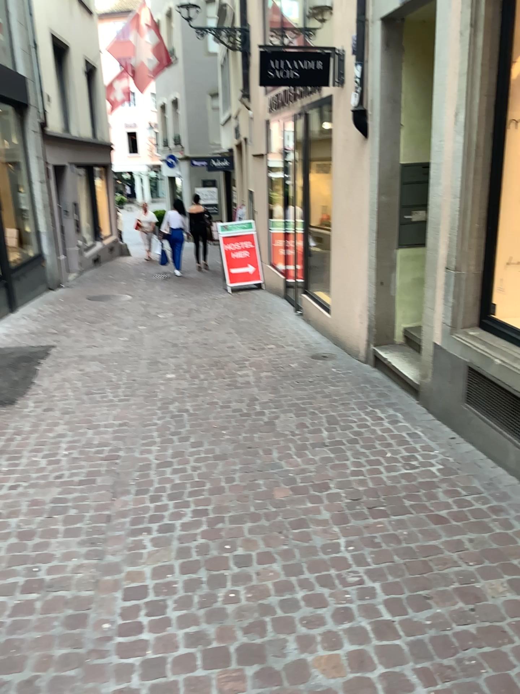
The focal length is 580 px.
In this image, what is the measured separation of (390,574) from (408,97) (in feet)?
12.8

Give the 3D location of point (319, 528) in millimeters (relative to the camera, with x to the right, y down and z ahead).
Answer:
(285, 888, 2703)

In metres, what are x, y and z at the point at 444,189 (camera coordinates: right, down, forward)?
(1.14, -0.92, 3.54)

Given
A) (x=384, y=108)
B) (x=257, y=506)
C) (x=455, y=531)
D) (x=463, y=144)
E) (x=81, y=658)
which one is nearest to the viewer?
(x=81, y=658)

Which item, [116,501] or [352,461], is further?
[352,461]

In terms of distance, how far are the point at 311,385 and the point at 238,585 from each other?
2.54 metres

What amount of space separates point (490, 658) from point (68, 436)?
2.93 metres

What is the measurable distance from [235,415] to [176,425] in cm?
44

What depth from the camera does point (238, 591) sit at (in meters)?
2.29

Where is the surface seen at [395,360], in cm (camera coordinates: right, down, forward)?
(113, 18, 478)

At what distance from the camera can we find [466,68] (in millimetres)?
3268

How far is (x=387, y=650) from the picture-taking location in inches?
76.7

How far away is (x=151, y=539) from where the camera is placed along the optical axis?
8.80ft

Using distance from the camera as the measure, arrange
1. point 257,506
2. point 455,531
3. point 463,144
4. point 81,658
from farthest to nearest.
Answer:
point 463,144
point 257,506
point 455,531
point 81,658

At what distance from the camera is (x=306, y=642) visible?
201 centimetres

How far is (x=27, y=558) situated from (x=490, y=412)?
2508mm

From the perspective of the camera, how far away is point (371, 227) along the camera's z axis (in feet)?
15.9

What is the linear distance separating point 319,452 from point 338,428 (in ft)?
1.29

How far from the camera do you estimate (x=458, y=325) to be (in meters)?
3.59

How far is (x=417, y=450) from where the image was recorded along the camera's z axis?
11.3 feet

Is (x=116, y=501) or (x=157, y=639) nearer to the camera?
(x=157, y=639)

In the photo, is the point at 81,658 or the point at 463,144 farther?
the point at 463,144

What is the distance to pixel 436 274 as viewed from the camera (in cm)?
372
